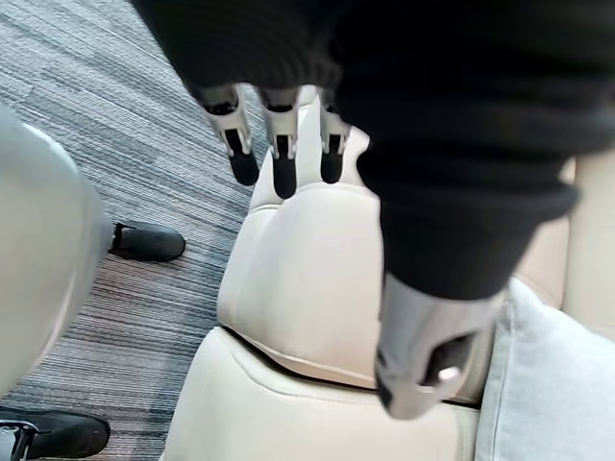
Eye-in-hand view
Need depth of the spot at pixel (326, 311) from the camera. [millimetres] 274 millimetres
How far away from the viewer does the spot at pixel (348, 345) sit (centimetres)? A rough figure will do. 27 centimetres
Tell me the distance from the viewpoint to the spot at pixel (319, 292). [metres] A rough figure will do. 0.28 metres
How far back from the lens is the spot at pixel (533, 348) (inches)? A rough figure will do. 14 inches
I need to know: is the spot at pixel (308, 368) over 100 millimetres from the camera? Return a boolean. True
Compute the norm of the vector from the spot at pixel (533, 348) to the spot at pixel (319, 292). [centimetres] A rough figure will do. 28 centimetres
